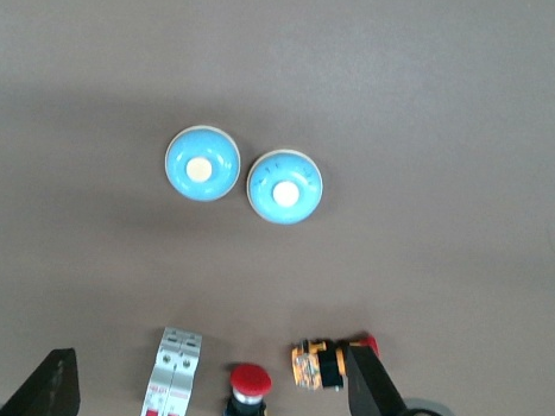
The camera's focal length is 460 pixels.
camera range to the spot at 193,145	355 mm
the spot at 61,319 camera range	423 mm
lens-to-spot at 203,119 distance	385 mm
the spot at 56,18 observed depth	360 mm
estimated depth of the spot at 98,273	414 mm
